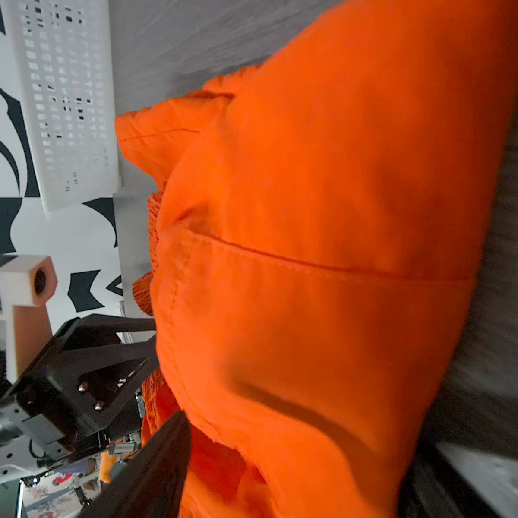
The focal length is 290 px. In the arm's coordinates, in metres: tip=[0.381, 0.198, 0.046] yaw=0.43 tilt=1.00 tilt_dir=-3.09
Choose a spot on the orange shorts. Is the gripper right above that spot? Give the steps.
Orange shorts: at (339, 225)
Spot straight below the gripper: (347, 395)
Offset right in the picture ≈ 0.027 m, after correcting for the viewing angle (in raw pixels, the point is left of the landing spot)
Offset up in the picture ≈ 0.063 m
Picture right, in the arm's axes = (cos(yaw), sin(yaw)) = (cos(0.43), sin(0.43)) = (0.909, 0.417)
Picture up, in the arm's axes = (-sin(yaw), cos(yaw)) = (-0.417, 0.909)
Move = offset right · picture right + offset up · picture up = 0.027 · (0.909, 0.417) + 0.063 · (-0.417, 0.909) = (-0.002, 0.069) m
Goal = tip + move = (0.381, 0.198) + (-0.002, 0.069) = (0.379, 0.267) m
Length of the move = √((-0.002)² + 0.069²) = 0.069 m
Lined up (within 0.02 m)? 0.069 ≥ 0.02, so no
